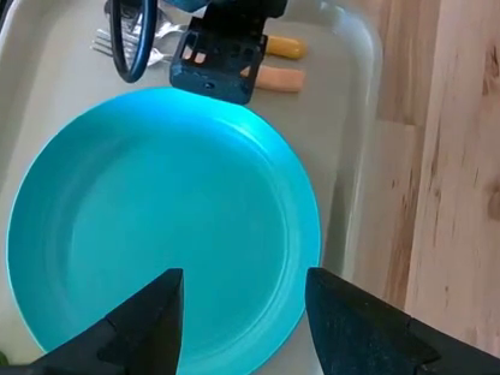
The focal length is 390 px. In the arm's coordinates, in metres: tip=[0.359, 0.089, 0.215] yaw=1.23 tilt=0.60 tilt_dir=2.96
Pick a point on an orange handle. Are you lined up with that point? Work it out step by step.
Orange handle: pixel (285, 47)
Where the gripper would land, going straight down: (257, 306)
Gap right in the picture ≈ 0.032 m
Gap up in the picture ≈ 0.233 m
Picture right, in the arm's axes = (cos(yaw), sin(yaw)) = (cos(1.23), sin(1.23)) = (0.334, 0.942)
Picture up, in the arm's axes = (-sin(yaw), cos(yaw)) = (-0.942, 0.334)
Move = gap right × picture right + gap up × picture up = 0.032 × (0.334, 0.942) + 0.233 × (-0.942, 0.334) = (-0.209, 0.108) m
New position = tip + move = (0.359, 0.089) + (-0.209, 0.108) = (0.150, 0.197) m
Distance to move = √((-0.209)² + 0.108²) = 0.235 m
Lined up (within 0.02 m)? 0.235 ≥ 0.02, so no
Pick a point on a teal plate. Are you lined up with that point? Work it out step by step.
Teal plate: pixel (167, 182)
Where the gripper would land, going straight down: (257, 306)
Gap right in the picture ≈ -0.075 m
Gap up in the picture ≈ 0.107 m
Picture right, in the arm's axes = (cos(yaw), sin(yaw)) = (cos(1.23), sin(1.23)) = (0.334, 0.942)
Picture up, in the arm's axes = (-sin(yaw), cos(yaw)) = (-0.942, 0.334)
Move = gap right × picture right + gap up × picture up = -0.075 × (0.334, 0.942) + 0.107 × (-0.942, 0.334) = (-0.126, -0.035) m
New position = tip + move = (0.359, 0.089) + (-0.126, -0.035) = (0.233, 0.054) m
Distance to move = √((-0.126)² + (-0.035)²) = 0.131 m
Lined up (within 0.02 m)? 0.131 ≥ 0.02, so no
